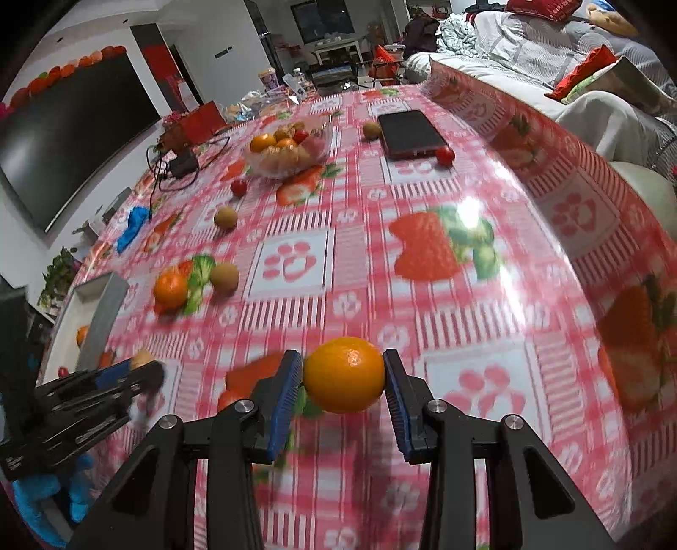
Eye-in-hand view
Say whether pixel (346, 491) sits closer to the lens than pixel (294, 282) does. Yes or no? yes
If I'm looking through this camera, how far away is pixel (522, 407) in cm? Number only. 10.5
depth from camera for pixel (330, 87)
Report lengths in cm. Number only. 67.5
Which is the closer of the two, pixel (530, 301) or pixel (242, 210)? pixel (530, 301)
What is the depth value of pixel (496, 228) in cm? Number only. 17.6
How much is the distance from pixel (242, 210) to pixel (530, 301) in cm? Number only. 30.0
